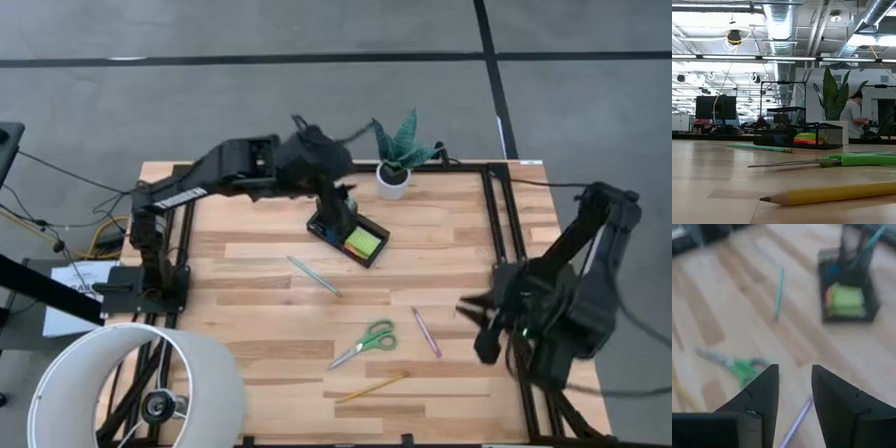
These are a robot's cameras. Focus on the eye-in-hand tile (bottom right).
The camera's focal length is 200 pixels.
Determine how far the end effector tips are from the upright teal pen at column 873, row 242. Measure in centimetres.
38.8 cm
